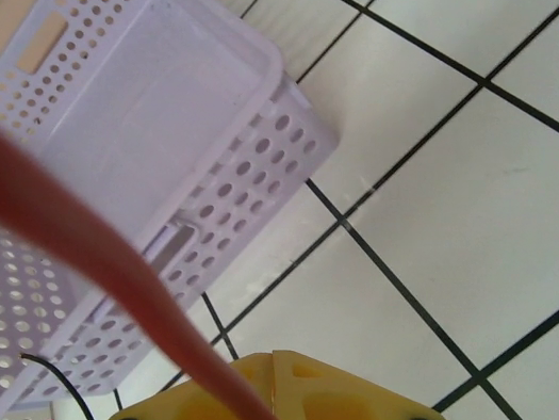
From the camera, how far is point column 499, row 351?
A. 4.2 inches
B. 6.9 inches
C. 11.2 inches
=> B. 6.9 inches
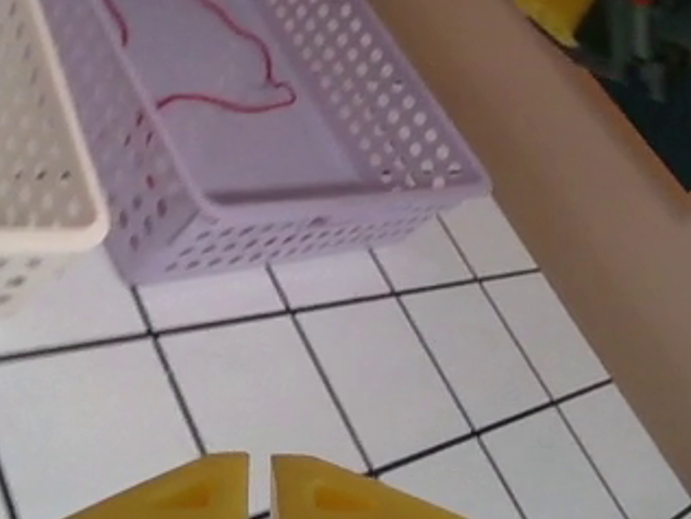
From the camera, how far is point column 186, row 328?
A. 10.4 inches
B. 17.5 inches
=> B. 17.5 inches
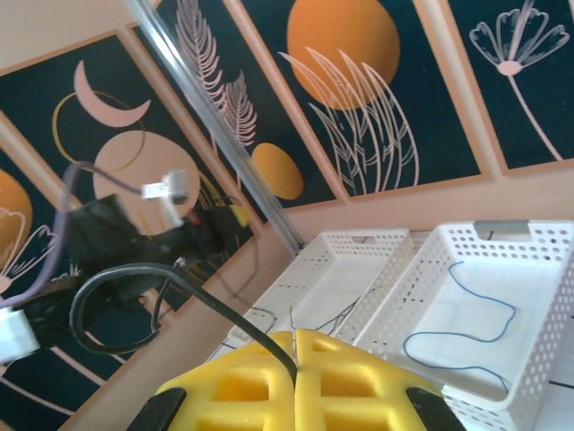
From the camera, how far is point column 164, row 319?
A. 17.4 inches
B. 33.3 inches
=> B. 33.3 inches
